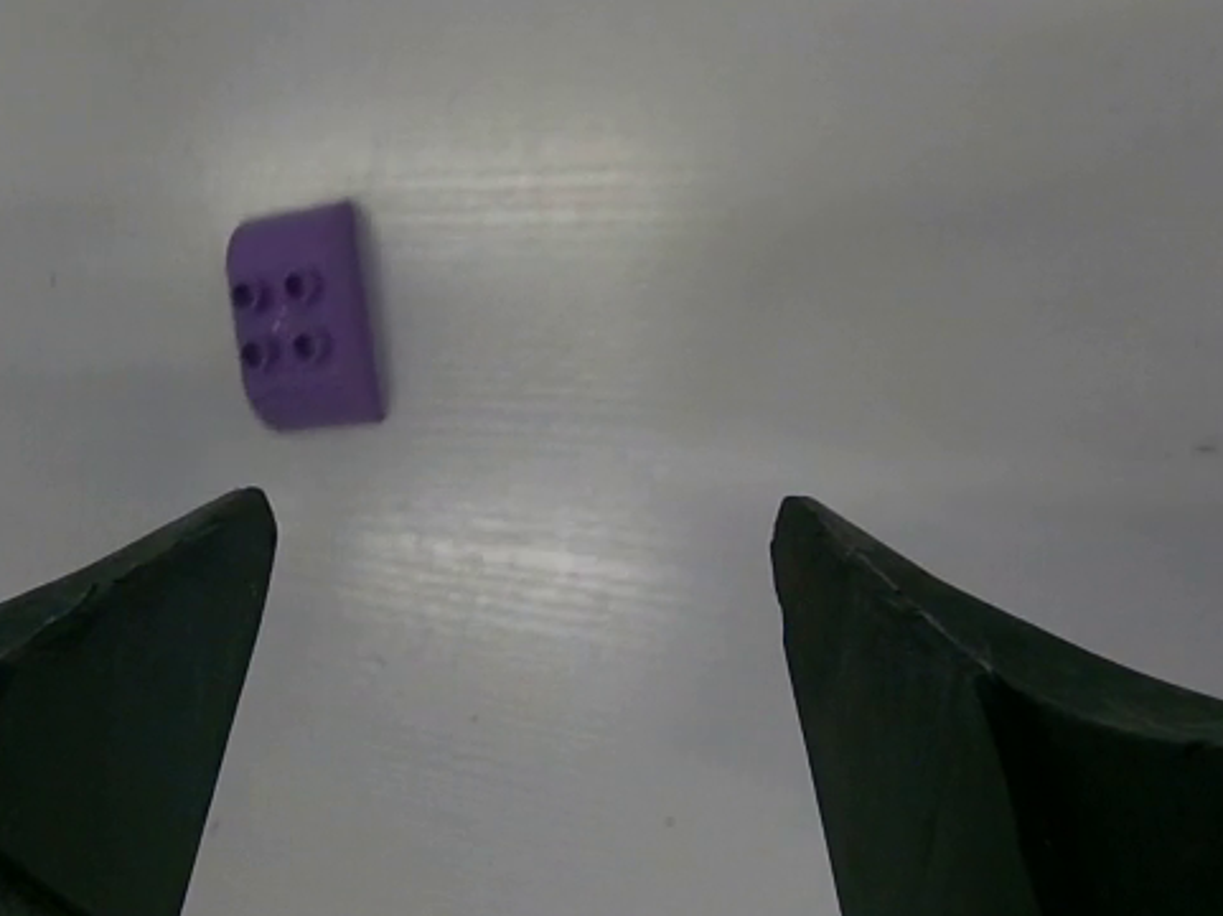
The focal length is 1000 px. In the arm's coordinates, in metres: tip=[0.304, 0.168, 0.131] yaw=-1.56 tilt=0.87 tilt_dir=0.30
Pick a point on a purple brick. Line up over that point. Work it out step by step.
Purple brick: pixel (306, 334)
Spot straight below the gripper: (684, 442)
Gap right in the image ≈ -0.100 m
Gap up in the image ≈ 0.027 m
Image right, in the arm's axes = (cos(yaw), sin(yaw)) = (cos(-1.56), sin(-1.56)) = (0.011, -1.000)
Image up, in the arm's axes = (-sin(yaw), cos(yaw)) = (1.000, 0.011)
Move = gap right · image right + gap up · image up = -0.100 · (0.011, -1.000) + 0.027 · (1.000, 0.011) = (0.026, 0.100) m
New position = tip + move = (0.304, 0.168) + (0.026, 0.100) = (0.330, 0.268) m
Distance to move = √(0.026² + 0.100²) = 0.103 m
Lined up before the move (within 0.02 m)? 0.103 ≥ 0.02, so no
